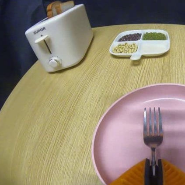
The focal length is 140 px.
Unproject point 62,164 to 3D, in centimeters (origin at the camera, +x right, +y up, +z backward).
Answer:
(-6.1, -12.5, -20.1)

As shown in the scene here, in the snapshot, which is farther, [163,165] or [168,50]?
[168,50]

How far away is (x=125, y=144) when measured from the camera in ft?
0.589

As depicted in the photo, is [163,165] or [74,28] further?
[74,28]

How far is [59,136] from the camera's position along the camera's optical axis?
240mm

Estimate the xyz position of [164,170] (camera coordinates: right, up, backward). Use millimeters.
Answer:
(56, -79, -96)

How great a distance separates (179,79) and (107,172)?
0.221 meters

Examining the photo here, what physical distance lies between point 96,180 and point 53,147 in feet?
0.324

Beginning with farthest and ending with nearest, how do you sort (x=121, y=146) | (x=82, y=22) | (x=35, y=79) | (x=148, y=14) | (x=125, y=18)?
(x=125, y=18), (x=148, y=14), (x=35, y=79), (x=82, y=22), (x=121, y=146)

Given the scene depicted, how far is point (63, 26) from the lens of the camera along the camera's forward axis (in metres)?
0.287

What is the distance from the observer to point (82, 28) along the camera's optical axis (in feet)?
1.203

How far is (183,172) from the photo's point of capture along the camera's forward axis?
0.274ft

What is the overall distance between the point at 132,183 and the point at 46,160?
181 mm

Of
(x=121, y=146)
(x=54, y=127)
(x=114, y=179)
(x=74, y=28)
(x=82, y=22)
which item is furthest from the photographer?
(x=82, y=22)

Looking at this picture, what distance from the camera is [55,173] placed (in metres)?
0.195

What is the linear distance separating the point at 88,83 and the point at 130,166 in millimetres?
204

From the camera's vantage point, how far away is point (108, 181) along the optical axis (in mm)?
139

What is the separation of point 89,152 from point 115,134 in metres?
0.052

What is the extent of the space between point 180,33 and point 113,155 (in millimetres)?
434

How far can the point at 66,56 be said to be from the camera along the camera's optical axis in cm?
34.3

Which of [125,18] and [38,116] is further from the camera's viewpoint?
[125,18]

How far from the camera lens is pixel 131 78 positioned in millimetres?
273

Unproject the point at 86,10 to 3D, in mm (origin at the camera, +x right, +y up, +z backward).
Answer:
(-86, 487, -653)
